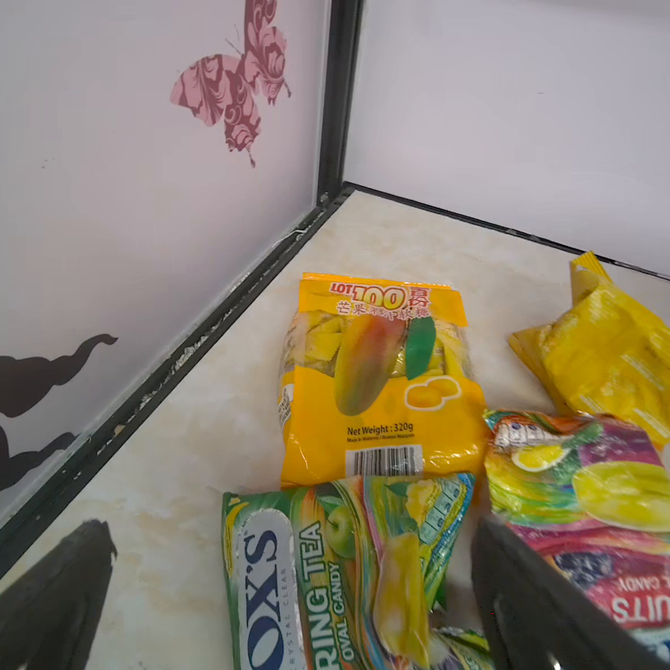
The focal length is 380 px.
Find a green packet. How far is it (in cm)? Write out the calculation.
Position in the image: (339, 550)
Edge pixels: (227, 596), (443, 577)
Apparent size = √((443 - 227)² + (596 - 577)²) = 217 px
Real size ≈ 11.6 cm
Depth = focal length × real size / apparent size = 380 × 11.6 / 217 = 20.3 cm
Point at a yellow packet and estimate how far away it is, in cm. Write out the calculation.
Position in the image: (381, 401)
Edge pixels: (280, 380), (470, 372)
Apparent size = √((470 - 280)² + (380 - 372)²) = 190 px
Real size ≈ 12.5 cm
Depth = focal length × real size / apparent size = 380 × 12.5 / 190 = 25.0 cm
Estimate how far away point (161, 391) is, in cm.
32.8
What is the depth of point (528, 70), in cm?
42.3
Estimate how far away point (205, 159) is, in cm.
36.0
